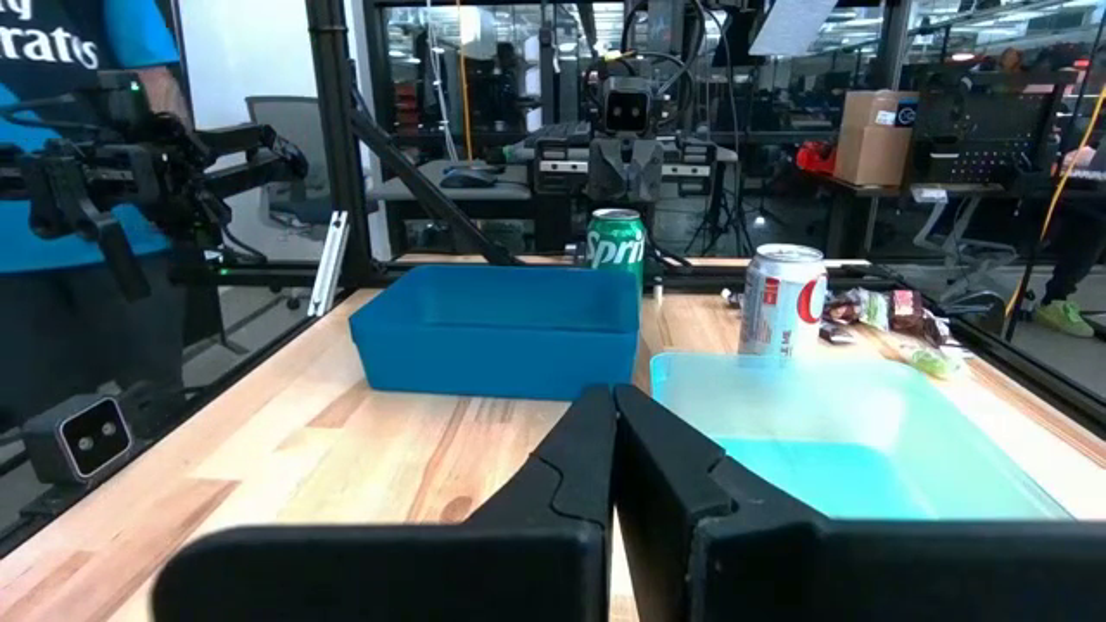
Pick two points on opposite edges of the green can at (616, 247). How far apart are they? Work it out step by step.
Physical size ≈ 6.4 cm
Endpoints: (588, 247), (645, 247)
Size in the image = 645 - 588 = 57 px
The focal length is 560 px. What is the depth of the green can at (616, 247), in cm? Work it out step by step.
Distance from the camera = focal length × physical size / size in the image = 560 × 6.4 / 57 = 62.9 cm
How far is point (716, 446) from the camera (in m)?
0.077
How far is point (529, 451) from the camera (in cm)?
41.4
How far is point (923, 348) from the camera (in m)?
0.581
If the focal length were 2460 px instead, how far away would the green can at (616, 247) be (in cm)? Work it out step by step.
Distance from the camera = focal length × physical size / size in the image = 2460 × 6.4 / 57 = 276.2 cm
